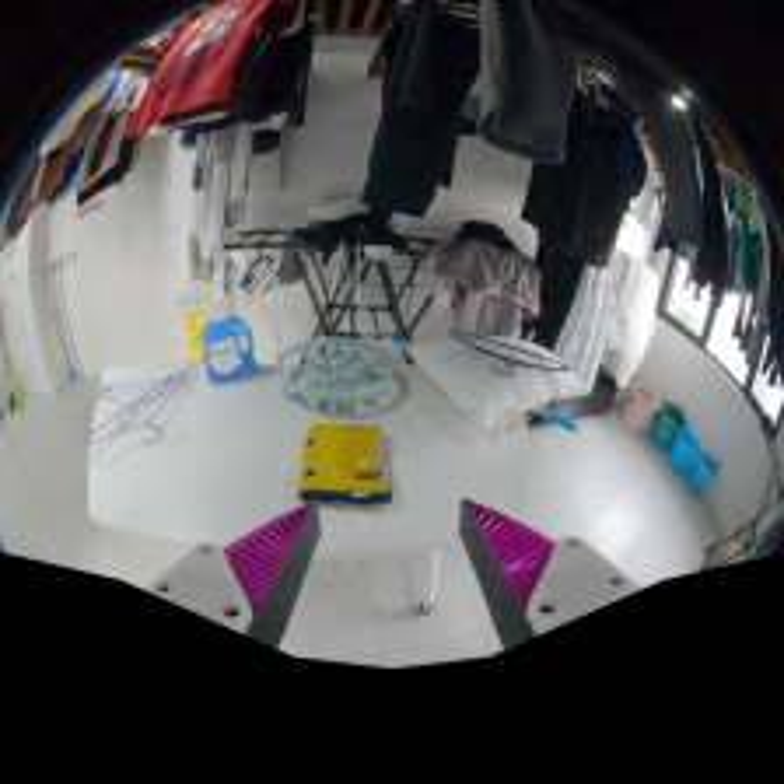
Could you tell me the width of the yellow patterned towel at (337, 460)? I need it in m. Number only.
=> 0.150
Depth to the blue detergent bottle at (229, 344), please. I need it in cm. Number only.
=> 72.8
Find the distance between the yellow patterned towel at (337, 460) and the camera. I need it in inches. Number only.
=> 22.6
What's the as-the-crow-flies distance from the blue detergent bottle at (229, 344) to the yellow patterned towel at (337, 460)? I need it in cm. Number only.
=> 44.4
